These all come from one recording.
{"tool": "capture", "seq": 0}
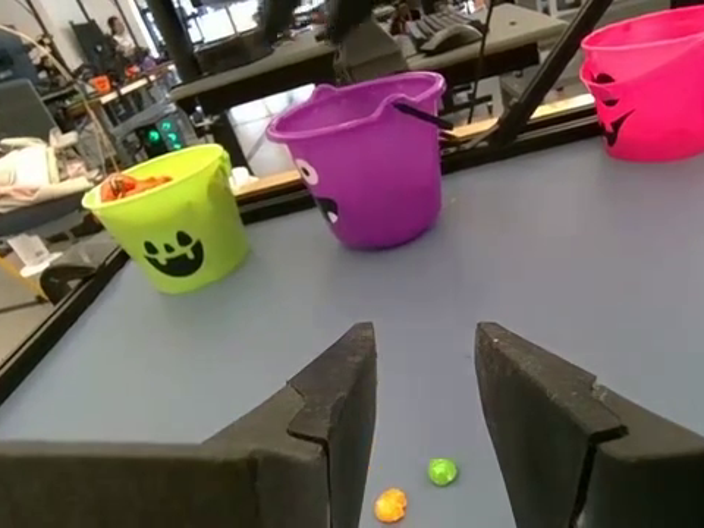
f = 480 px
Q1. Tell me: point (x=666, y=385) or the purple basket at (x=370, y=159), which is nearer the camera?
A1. point (x=666, y=385)

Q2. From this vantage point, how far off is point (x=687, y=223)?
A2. approx. 35.3 centimetres

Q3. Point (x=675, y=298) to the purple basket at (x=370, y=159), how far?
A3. approx. 24.2 centimetres

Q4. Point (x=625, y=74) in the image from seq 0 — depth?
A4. approx. 42.2 centimetres

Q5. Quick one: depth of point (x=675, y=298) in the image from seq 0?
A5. approx. 29.2 centimetres

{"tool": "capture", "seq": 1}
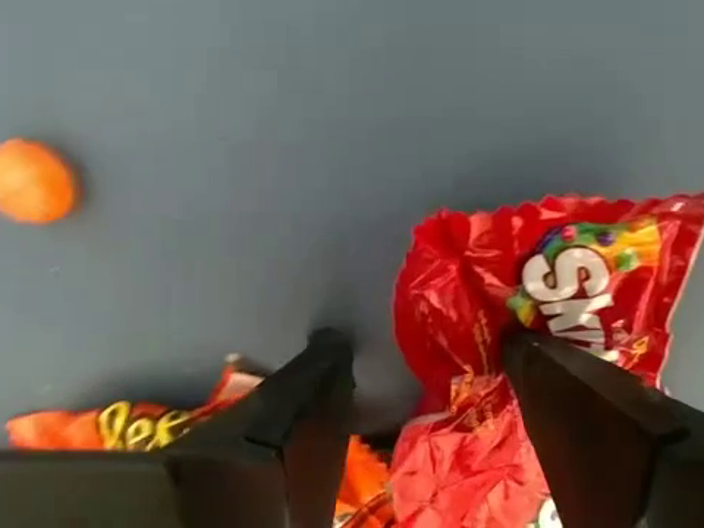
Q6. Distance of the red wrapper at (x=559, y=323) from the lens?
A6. approx. 8.5 centimetres

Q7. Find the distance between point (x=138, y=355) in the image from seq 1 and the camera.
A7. approx. 10.5 centimetres

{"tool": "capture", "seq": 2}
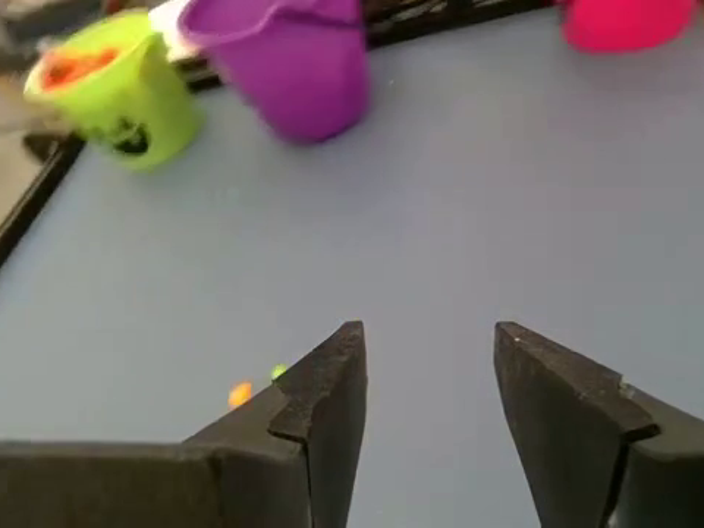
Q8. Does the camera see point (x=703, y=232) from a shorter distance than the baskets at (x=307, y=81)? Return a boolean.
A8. true

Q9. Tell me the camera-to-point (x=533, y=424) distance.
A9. approx. 8.1 centimetres

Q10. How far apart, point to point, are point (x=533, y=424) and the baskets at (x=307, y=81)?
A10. approx. 38.1 centimetres

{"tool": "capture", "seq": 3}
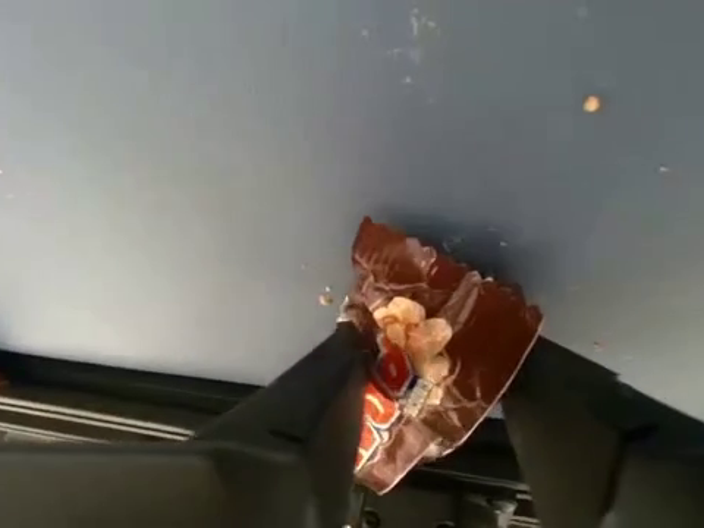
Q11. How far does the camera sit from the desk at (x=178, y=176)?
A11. approx. 8.6 centimetres

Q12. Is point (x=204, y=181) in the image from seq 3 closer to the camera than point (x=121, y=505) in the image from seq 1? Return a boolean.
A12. false

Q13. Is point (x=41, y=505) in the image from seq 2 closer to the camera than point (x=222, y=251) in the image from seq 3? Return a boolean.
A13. true

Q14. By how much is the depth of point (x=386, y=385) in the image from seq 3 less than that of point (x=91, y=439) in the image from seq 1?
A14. 2.4 centimetres

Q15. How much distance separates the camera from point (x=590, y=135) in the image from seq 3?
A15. approx. 5.9 centimetres

